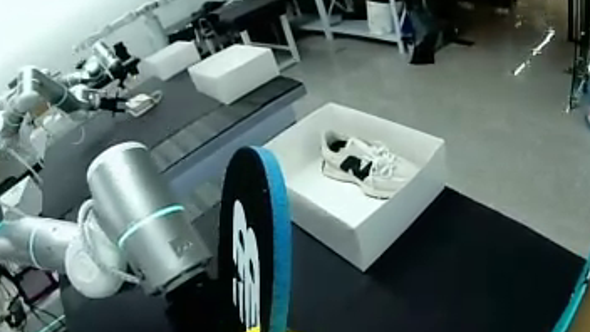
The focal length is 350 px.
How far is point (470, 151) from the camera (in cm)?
194.5
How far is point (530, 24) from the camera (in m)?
3.028
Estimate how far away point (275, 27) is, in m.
3.890
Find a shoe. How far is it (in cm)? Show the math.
Position in the image: (352, 160)
Opposite edges: (355, 182), (373, 142)
Apparent size = √((373 − 355)² + (182 − 142)²) = 44 px
True size ≈ 10.8 cm
Distance = focal length × true size / apparent size = 350 × 10.8 / 44 = 85.9 cm
